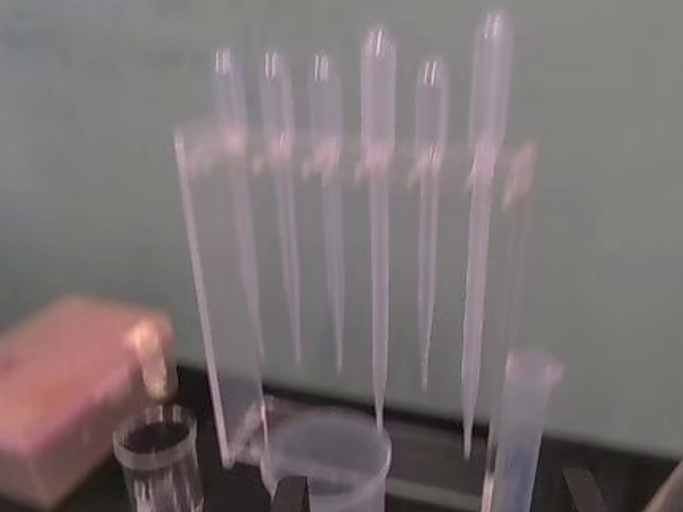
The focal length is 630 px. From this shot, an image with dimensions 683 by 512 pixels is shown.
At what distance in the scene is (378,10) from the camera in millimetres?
553

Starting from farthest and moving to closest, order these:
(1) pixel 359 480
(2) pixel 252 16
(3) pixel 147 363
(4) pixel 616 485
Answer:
(2) pixel 252 16 > (3) pixel 147 363 > (4) pixel 616 485 > (1) pixel 359 480

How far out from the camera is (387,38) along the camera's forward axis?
1.836 feet

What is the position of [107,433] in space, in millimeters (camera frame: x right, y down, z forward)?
(-133, 102, 368)

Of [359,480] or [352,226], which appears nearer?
[359,480]

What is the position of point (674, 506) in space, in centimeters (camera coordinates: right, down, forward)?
(13.6, 10.3, 24.2)

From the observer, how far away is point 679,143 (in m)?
0.502

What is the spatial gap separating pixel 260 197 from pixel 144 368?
0.311 metres

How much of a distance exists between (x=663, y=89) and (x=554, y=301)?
8.63 inches

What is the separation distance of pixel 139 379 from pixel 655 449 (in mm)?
532

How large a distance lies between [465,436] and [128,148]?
1.729 ft

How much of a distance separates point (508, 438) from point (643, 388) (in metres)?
0.455

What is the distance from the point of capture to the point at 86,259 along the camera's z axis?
2.690 feet

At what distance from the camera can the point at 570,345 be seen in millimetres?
617

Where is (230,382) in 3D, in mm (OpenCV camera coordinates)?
(-61, 70, 350)

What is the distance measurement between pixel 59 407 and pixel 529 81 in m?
0.428

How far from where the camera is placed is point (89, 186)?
0.763 m

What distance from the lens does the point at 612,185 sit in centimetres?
53.7

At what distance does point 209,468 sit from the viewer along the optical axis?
1.176 ft

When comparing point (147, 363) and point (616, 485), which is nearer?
point (616, 485)

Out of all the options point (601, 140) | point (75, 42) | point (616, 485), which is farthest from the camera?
point (75, 42)

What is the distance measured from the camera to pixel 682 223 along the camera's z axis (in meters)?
0.527

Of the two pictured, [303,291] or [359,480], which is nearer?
[359,480]
